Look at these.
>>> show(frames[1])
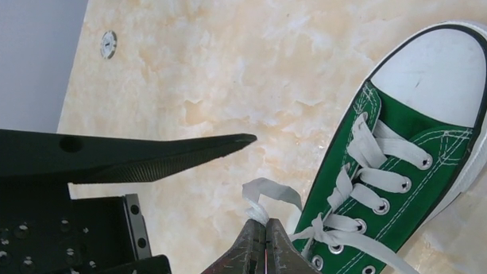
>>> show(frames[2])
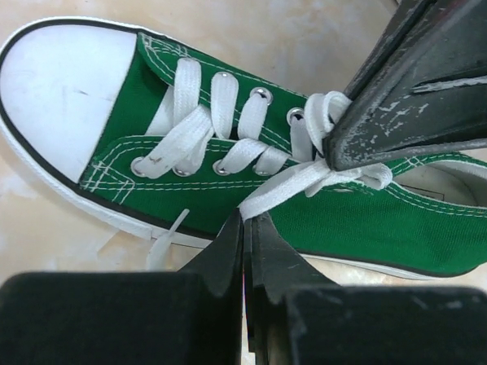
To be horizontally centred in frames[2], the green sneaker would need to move right.
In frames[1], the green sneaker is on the right.
